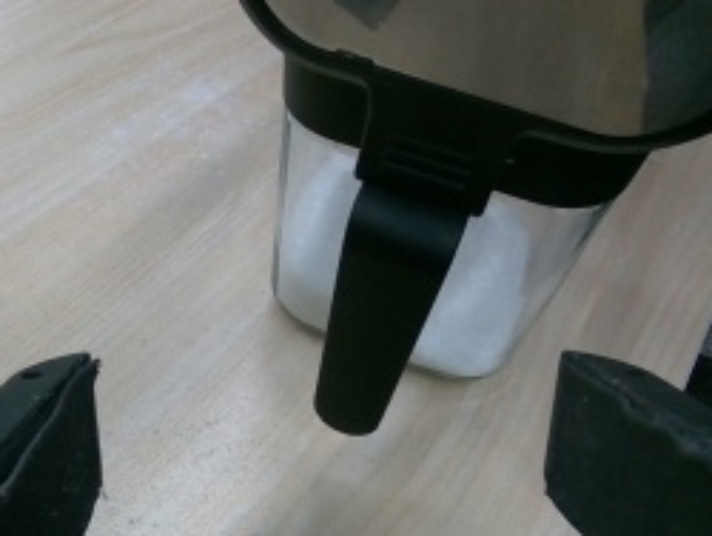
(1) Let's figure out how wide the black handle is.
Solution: 17 mm
